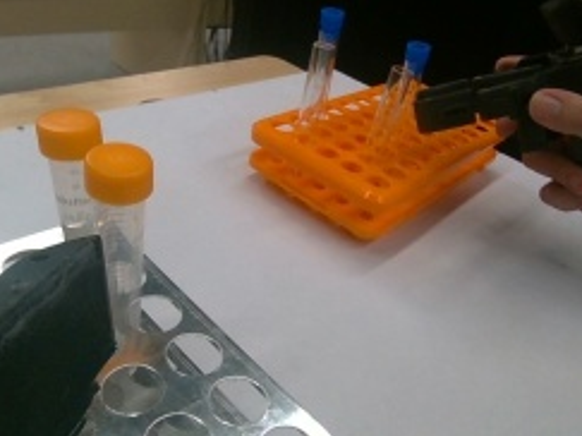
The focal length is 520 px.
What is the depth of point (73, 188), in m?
0.18
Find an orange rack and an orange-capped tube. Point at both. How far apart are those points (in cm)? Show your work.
Orange rack: pixel (365, 183), depth: about 35.1 cm
Orange-capped tube: pixel (118, 161), depth: about 16.2 cm
Difference in the image plane: about 9.8 cm
Depth difference = 35.1 - 16.2 = 18.9 cm
Total distance = sqrt(difference in the image plane^2 + depth difference^2) = sqrt(9.8^2 + 18.9^2) = 21.3 cm
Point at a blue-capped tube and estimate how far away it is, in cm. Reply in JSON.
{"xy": [331, 15], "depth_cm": 37.1}
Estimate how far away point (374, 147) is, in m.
0.39
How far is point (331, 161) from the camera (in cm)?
36.5
